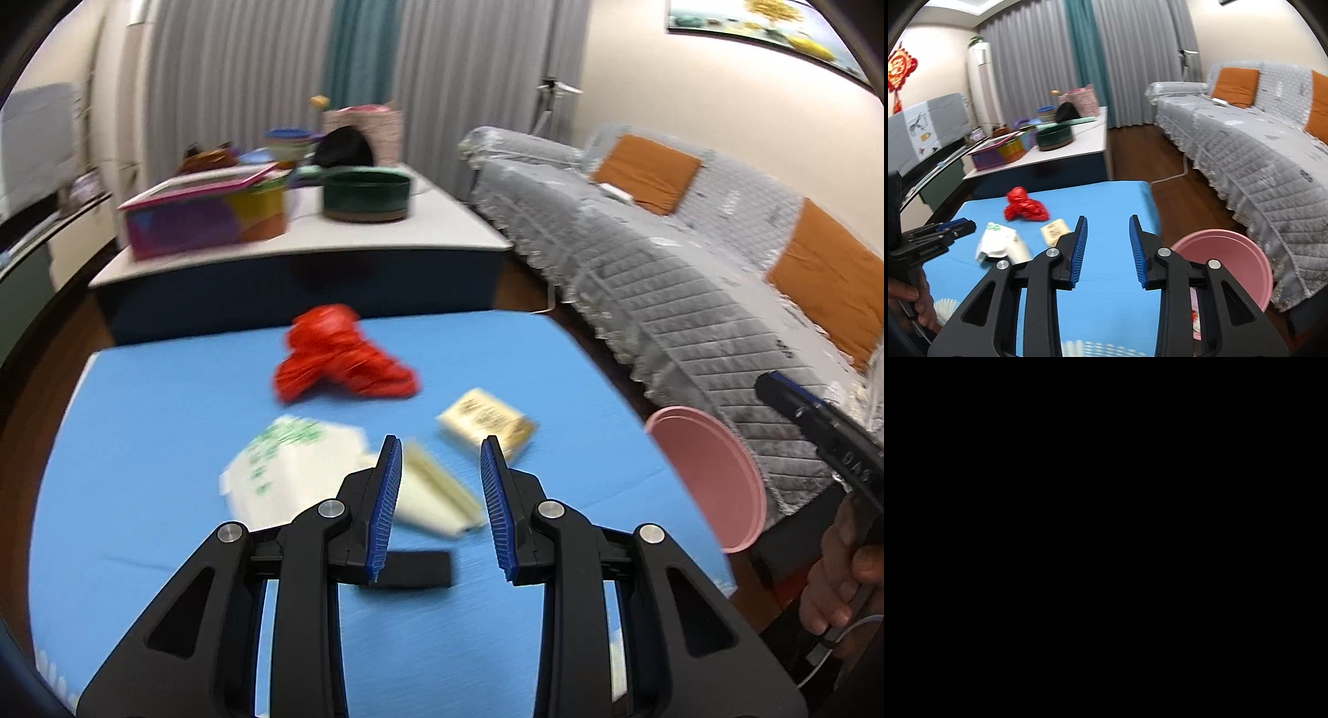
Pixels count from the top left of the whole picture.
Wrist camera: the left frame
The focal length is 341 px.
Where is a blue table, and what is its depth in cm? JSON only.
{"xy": [166, 397], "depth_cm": 27.7}
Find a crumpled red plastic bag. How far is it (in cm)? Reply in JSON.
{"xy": [339, 357], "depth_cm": 29.6}
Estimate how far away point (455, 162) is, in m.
2.02
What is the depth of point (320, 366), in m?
0.30
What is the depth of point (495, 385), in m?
0.37
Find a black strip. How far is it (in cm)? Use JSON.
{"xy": [413, 570], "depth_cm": 18.3}
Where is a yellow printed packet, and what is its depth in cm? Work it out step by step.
Location: (489, 423)
Opposite edges: (451, 405), (523, 448)
Size in pixels = sqrt((523 - 451)^2 + (448 - 405)^2) = 84 px
Physical size ≈ 7.5 cm
Depth = focal length * physical size / size in pixels = 341 * 7.5 / 84 = 30.4 cm
